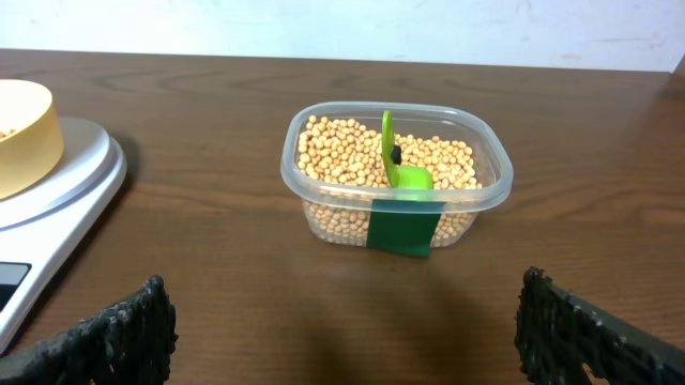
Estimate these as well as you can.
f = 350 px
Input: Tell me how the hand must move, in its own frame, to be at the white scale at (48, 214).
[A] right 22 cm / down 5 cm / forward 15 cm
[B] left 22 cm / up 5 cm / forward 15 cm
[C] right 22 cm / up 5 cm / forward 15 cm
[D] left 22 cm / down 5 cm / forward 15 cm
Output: D
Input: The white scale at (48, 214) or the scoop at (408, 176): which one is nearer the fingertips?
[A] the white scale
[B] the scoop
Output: B
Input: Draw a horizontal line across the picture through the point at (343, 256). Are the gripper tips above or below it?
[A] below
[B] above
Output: A
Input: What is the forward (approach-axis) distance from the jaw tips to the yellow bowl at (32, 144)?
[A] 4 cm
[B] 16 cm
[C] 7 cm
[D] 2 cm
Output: B
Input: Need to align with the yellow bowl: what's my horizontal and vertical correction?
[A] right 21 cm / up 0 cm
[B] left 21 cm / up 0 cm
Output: B
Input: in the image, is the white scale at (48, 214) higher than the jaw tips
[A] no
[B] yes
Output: B
